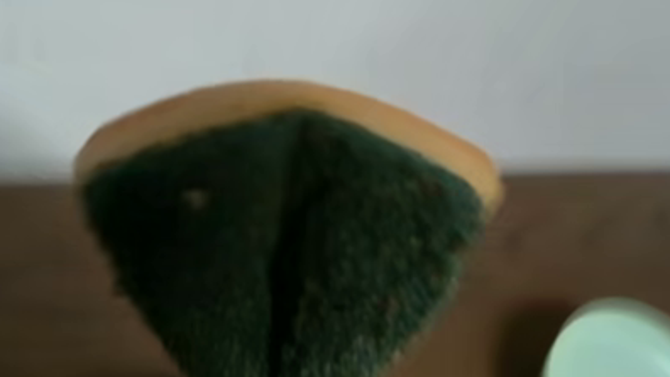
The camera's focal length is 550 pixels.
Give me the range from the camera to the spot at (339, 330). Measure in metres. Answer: It's about 0.069 metres away.
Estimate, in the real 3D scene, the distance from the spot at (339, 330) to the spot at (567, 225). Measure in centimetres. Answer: My estimate is 62.9 centimetres.
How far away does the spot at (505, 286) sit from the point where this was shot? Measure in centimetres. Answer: Looks like 54.8 centimetres.
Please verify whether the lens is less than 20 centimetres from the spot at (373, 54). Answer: No
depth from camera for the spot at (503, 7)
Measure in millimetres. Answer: 449 millimetres.
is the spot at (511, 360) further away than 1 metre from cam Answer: No
